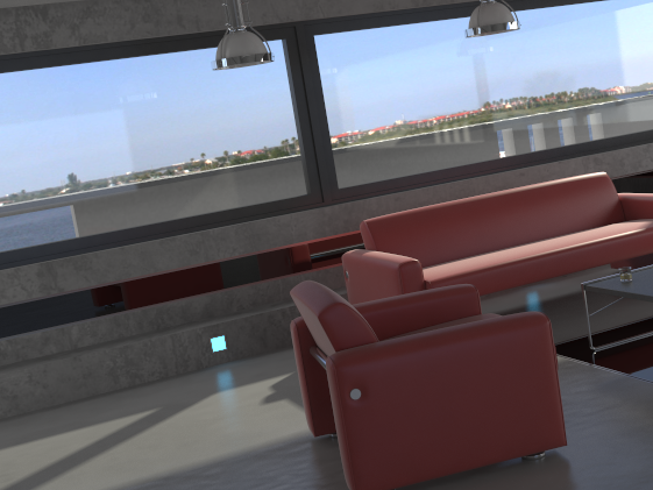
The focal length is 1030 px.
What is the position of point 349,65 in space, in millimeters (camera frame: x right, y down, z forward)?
(194, -1479, 8503)

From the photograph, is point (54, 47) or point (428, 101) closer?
point (54, 47)

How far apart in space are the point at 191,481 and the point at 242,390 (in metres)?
1.63

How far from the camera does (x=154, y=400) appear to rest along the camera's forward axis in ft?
23.0

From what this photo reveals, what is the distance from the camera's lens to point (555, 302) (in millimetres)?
7923

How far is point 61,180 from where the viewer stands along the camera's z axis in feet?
25.4

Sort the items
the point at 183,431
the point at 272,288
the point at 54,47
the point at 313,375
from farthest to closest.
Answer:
the point at 272,288 → the point at 54,47 → the point at 183,431 → the point at 313,375

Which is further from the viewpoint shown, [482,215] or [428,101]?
[428,101]

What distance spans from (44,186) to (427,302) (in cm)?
345

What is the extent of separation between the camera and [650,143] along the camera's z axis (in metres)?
9.50

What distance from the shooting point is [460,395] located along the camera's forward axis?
4.57 m

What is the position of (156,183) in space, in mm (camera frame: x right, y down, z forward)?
(-1290, -472, 7992)

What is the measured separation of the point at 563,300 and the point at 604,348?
1.55 meters

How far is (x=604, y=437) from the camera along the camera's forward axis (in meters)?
4.85

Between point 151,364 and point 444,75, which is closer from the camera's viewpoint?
point 151,364

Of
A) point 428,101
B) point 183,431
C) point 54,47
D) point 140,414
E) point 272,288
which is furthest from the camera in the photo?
point 428,101

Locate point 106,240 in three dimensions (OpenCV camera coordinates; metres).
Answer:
(-1.63, -0.04, 7.83)

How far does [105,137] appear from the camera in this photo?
7837mm

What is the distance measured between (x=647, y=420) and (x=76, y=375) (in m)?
4.12

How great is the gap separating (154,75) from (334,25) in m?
1.52

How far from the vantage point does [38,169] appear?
7.68m

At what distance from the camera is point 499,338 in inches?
180

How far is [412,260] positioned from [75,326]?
8.49 feet
